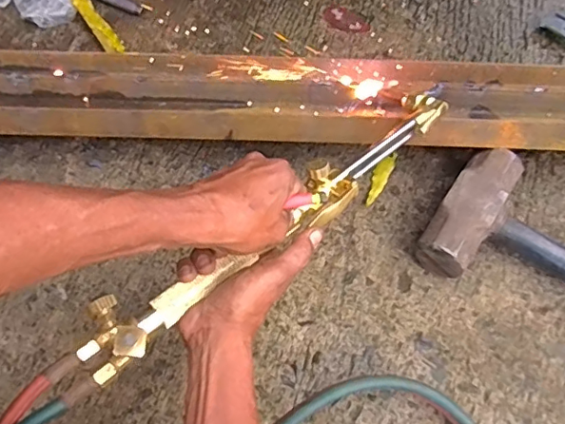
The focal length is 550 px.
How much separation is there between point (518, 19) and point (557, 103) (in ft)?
0.669

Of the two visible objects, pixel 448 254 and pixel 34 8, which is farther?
pixel 34 8

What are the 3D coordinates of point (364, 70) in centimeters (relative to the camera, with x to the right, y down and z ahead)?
(10.7, -18.3, 71.5)

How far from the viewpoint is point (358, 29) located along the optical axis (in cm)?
79.6

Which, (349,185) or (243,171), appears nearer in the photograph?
(243,171)

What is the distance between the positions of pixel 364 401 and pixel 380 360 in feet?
0.150

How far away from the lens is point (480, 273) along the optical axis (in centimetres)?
63.0

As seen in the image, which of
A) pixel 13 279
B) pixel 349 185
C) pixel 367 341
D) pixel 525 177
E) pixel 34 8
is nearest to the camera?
pixel 13 279

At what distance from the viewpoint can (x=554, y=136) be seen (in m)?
0.620

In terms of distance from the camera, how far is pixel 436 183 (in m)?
0.684

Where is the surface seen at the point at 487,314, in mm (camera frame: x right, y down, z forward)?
(226, 113, 608)

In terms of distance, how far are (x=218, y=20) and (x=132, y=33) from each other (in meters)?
0.125

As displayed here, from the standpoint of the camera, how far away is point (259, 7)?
81.6 cm

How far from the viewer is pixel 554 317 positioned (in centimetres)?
60.3

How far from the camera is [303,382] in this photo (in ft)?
1.906

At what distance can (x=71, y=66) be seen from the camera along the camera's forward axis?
2.443ft

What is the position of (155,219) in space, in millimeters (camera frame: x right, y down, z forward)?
(-81, 5, 352)

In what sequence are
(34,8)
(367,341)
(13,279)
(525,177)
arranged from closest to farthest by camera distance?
(13,279), (367,341), (525,177), (34,8)

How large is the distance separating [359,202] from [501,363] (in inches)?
9.39

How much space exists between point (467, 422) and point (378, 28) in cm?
54.1

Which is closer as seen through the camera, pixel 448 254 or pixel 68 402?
pixel 68 402

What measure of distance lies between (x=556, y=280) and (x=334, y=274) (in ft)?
0.825

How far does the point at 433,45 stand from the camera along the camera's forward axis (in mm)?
780
